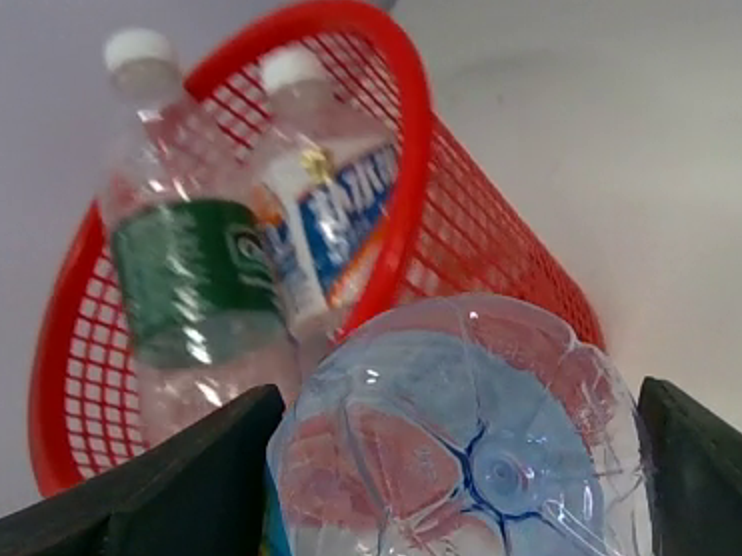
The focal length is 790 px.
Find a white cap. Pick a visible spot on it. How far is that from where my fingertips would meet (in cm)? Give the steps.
Where the fingertips would meet: at (462, 404), depth ≈ 14.9 cm
White cap: at (293, 65), depth ≈ 37.2 cm
Ahead = object depth − fingertip depth = 37.2 − 14.9 = 22.3 cm
Right of the fingertips ≈ -8.8 cm
Down from the fingertips ≈ -13.1 cm
Straight-line distance = √(ahead² + right² + down²) = √(22.3² + (-8.8)² + (-13.1)²) = 27.3 cm
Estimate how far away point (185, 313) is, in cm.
32.0
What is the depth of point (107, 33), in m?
0.571
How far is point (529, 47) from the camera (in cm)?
60.4
